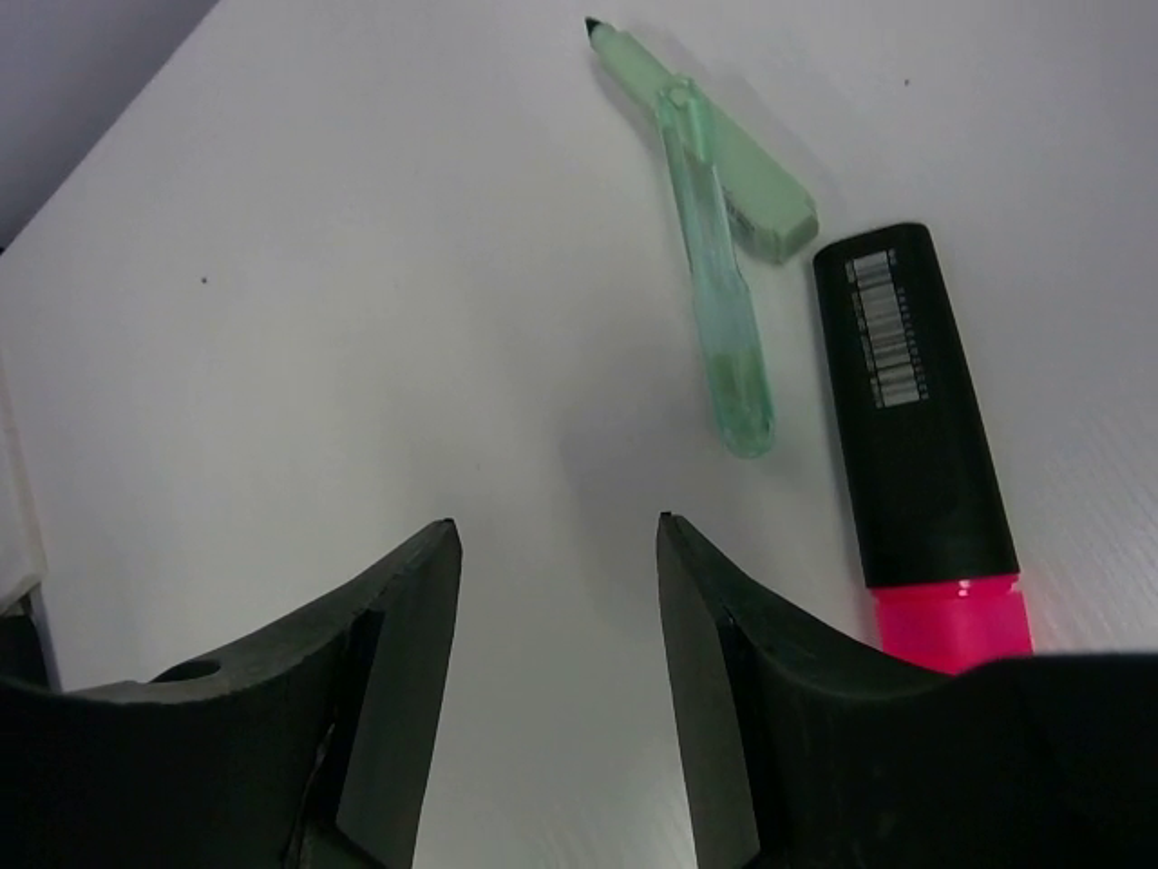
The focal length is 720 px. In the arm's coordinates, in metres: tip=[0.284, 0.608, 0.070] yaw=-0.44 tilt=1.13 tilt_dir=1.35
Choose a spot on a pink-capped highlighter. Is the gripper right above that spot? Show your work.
Pink-capped highlighter: pixel (938, 560)
Going straight down, the gripper lands at: (618, 540)
Error right in the picture ≈ 0.071 m
Error up in the picture ≈ -0.008 m
Picture right, in the arm's axes = (cos(yaw), sin(yaw)) = (cos(-0.44), sin(-0.44)) = (0.905, -0.426)
Picture up, in the arm's axes = (-sin(yaw), cos(yaw)) = (0.426, 0.905)
Move = error right · picture right + error up · picture up = 0.071 · (0.905, -0.426) + (-0.008) · (0.426, 0.905) = (0.061, -0.037) m
Target = tip + move = (0.284, 0.608) + (0.061, -0.037) = (0.345, 0.571) m
Distance to move = √(0.061² + (-0.037)²) = 0.071 m
Lined up (within 0.02 m)? 0.071 ≥ 0.02, so no
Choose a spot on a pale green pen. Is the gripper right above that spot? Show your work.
Pale green pen: pixel (721, 299)
Going straight down, the gripper lands at: (618, 540)
Error right in the picture ≈ 0.031 m
Error up in the picture ≈ 0.053 m
Picture right, in the arm's axes = (cos(yaw), sin(yaw)) = (cos(-0.44), sin(-0.44)) = (0.905, -0.426)
Picture up, in the arm's axes = (-sin(yaw), cos(yaw)) = (0.426, 0.905)
Move = error right · picture right + error up · picture up = 0.031 · (0.905, -0.426) + 0.053 · (0.426, 0.905) = (0.051, 0.035) m
Target = tip + move = (0.284, 0.608) + (0.051, 0.035) = (0.335, 0.643) m
Distance to move = √(0.051² + 0.035²) = 0.062 m
Lined up (within 0.02 m)? 0.062 ≥ 0.02, so no
